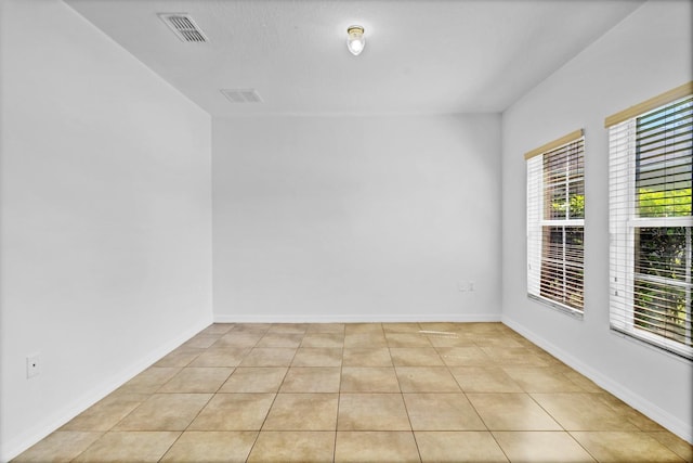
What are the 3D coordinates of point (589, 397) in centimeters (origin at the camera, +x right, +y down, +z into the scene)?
(171, 116, 247)

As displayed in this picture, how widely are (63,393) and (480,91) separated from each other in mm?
4283

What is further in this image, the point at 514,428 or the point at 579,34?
the point at 579,34

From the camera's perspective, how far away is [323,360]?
3.22 metres

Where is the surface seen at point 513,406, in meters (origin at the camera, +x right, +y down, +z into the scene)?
(1.13, 1.18, 2.38)

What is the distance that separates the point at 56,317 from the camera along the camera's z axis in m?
2.17

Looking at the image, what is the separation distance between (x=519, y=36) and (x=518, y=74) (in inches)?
27.7

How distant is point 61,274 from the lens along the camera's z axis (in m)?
2.21

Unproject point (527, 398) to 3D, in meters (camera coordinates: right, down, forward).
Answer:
(1.28, 1.18, 2.48)

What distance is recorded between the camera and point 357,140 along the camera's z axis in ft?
14.6

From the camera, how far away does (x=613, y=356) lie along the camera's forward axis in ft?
8.24

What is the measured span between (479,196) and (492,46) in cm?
201

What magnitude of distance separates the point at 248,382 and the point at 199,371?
0.53 metres

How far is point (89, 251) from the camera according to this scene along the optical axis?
2439 mm

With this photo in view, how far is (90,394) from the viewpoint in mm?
2420

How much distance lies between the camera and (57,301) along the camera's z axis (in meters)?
2.18

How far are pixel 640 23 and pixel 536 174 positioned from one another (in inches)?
62.2

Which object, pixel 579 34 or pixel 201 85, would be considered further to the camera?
pixel 201 85

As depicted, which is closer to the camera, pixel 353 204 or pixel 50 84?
pixel 50 84

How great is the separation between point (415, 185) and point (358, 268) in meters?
1.26

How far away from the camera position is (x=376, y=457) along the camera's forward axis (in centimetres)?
185

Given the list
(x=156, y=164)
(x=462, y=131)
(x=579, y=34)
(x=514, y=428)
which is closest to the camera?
(x=514, y=428)

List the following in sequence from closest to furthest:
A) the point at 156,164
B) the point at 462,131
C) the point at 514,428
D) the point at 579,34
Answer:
the point at 514,428, the point at 579,34, the point at 156,164, the point at 462,131
